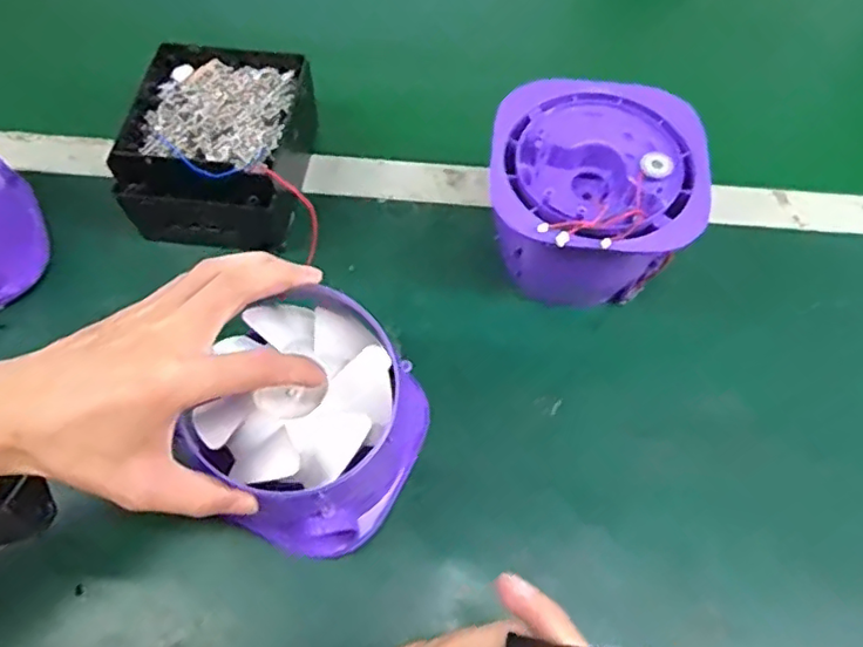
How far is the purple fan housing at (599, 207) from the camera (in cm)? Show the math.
Edge pixels: (599, 80), (599, 304)
Actual size ≈ 16.0 cm
Size in pixels = 304 − 80 = 224 px
Focal length ≈ 660 px
Depth = focal length × actual size ÷ size in pixels = 660 × 16.0 ÷ 224 = 47.1 cm
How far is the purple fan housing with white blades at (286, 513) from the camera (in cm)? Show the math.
Edge pixels: (371, 314), (235, 524)
Actual size ≈ 14.9 cm
Size in pixels = √((371 − 235)² + (524 − 314)²) = 250 px
Depth = focal length × actual size ÷ size in pixels = 660 × 14.9 ÷ 250 = 39.3 cm
